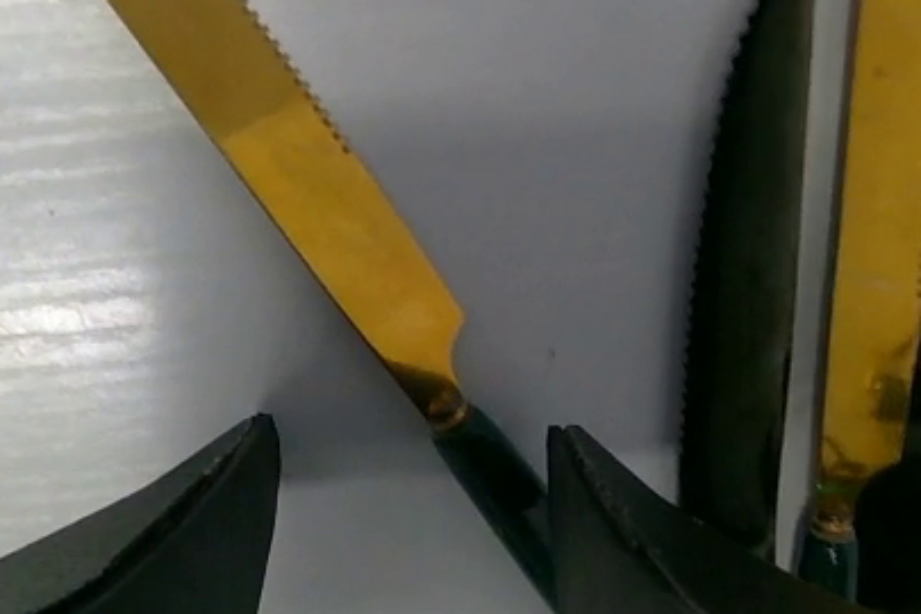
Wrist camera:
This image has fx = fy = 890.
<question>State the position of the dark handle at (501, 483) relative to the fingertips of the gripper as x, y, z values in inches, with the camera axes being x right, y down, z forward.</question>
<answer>0.6, 0.3, 0.1</answer>
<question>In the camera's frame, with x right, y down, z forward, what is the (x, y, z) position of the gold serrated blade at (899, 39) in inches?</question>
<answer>2.6, -1.7, 5.1</answer>
